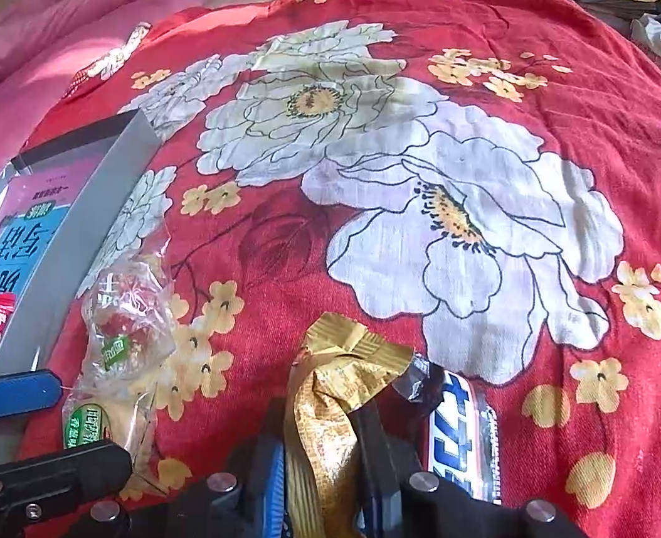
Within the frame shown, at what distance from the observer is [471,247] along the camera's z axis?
14.6 cm

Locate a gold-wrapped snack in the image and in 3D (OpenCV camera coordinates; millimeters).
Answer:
[328,465], at (0, 51, 91)

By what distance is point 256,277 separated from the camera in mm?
156

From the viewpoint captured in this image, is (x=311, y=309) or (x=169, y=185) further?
(x=169, y=185)

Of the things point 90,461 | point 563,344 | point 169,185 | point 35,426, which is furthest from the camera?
point 169,185

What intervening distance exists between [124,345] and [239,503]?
0.082 m

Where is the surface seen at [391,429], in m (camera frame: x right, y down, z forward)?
(0.019, 0.049, 0.111)

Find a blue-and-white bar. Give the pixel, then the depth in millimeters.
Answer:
(461, 434), 100 millimeters

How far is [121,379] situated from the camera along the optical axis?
0.408 feet

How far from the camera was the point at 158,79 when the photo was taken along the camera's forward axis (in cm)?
38.2

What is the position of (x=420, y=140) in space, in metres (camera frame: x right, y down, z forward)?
(0.043, -0.062, 0.176)

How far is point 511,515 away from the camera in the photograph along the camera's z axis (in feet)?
0.209

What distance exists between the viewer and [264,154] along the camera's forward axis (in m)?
0.216

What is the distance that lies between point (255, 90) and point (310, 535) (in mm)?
296

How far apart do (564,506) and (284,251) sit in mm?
140

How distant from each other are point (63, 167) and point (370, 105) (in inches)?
11.50

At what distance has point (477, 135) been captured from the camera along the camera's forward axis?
0.171 meters

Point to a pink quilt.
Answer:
(14, 57)

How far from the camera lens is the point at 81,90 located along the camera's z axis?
44.3cm

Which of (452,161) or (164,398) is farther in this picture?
(452,161)
